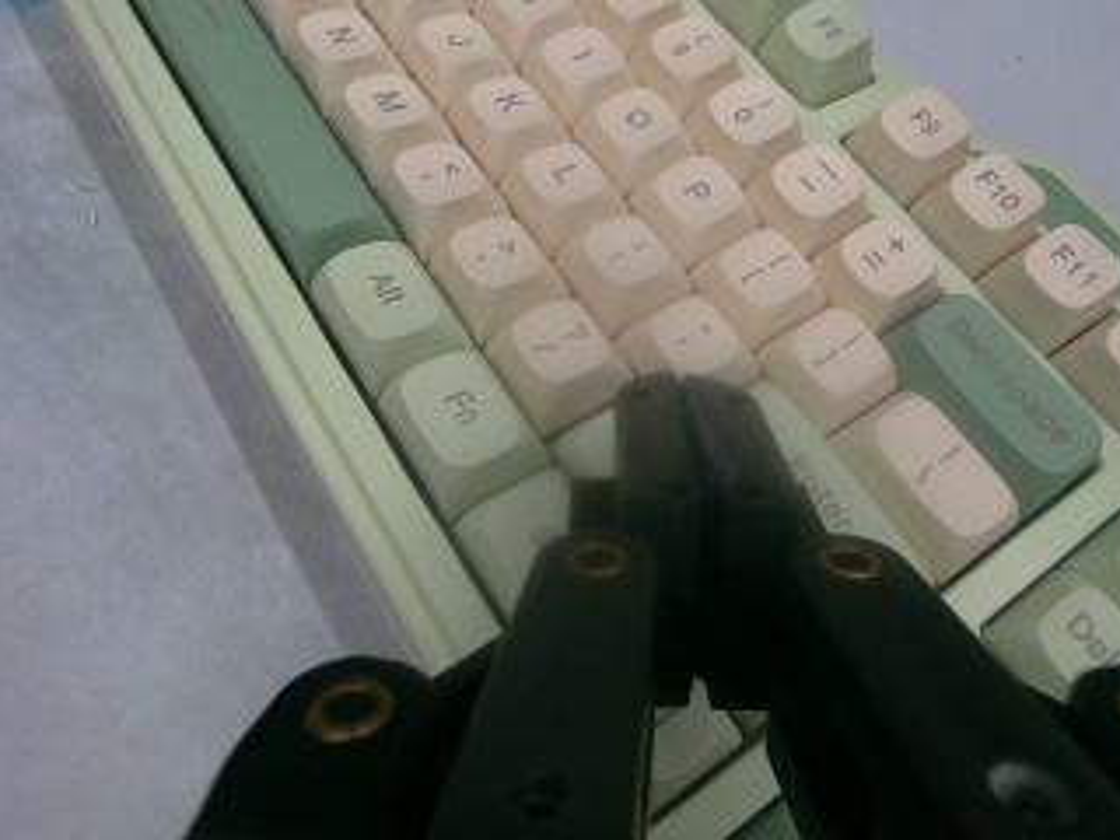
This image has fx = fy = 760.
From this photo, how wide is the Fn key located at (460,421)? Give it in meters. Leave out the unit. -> 0.016
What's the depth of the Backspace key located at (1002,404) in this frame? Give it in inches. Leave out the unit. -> 4.7
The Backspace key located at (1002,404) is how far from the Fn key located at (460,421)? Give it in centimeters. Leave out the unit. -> 8.4
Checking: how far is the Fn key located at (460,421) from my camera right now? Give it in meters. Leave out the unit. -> 0.109
